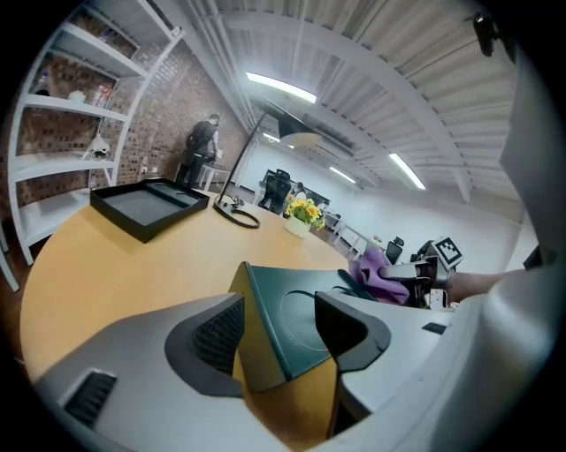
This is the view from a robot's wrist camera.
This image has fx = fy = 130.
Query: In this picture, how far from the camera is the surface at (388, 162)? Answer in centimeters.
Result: 267 cm
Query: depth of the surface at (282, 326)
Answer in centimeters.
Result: 11 cm
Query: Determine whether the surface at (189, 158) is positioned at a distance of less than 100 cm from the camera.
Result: no
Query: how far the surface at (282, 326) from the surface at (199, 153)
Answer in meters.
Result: 2.82 m
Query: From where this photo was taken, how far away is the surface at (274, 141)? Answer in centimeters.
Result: 456 cm
